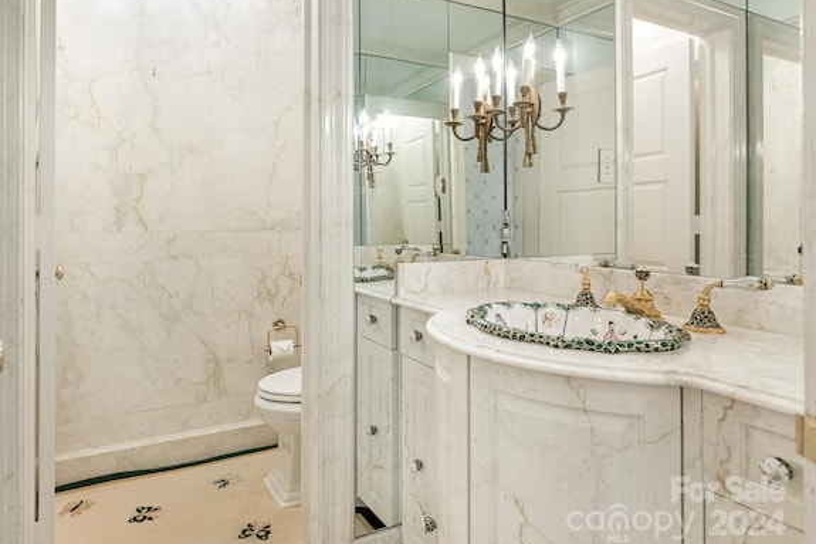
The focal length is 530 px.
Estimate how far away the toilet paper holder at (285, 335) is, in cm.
285.4
